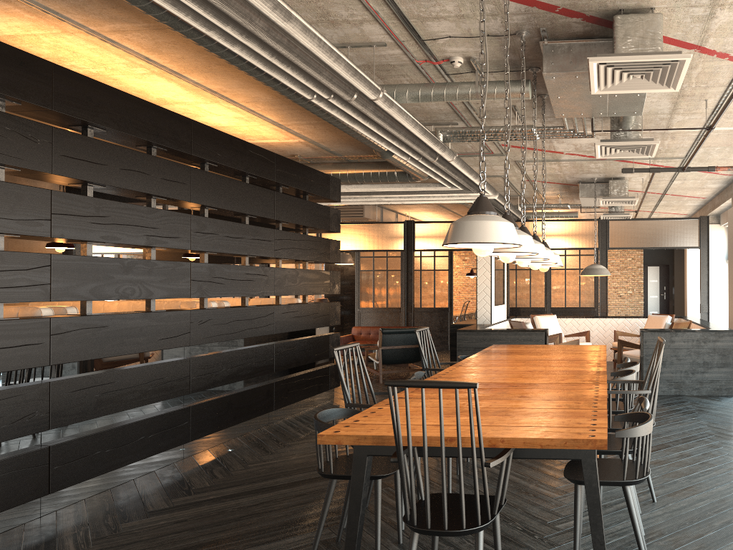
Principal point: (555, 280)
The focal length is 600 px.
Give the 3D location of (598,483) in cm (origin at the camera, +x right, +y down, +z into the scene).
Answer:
(19, 85, 251)

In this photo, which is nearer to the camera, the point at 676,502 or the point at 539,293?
the point at 676,502

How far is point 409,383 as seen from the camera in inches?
85.5

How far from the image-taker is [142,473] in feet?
14.4

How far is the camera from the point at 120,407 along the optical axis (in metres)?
4.11

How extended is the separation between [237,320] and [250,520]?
7.99 ft

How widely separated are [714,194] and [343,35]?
8.34m

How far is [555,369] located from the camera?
419 centimetres

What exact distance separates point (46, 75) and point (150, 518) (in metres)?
2.72

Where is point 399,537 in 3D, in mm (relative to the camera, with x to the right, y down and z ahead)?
(-828, 1371, 3184)

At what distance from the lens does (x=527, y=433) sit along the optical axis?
7.74ft

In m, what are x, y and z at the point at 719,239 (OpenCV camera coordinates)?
(3.40, -0.86, 12.38)

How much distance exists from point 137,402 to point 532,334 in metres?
4.36

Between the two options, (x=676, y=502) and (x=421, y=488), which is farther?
(x=676, y=502)

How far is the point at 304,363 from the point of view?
21.7 ft

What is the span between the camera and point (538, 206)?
36.7ft

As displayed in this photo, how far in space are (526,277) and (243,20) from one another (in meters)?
10.1

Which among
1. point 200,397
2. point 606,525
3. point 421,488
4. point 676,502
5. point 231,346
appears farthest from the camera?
point 231,346

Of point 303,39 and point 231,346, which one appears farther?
point 231,346

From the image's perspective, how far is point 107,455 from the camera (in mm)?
3994

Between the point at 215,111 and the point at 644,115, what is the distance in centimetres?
422

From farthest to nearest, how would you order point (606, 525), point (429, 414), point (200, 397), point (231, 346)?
point (231, 346)
point (200, 397)
point (606, 525)
point (429, 414)

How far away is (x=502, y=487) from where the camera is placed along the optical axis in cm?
247
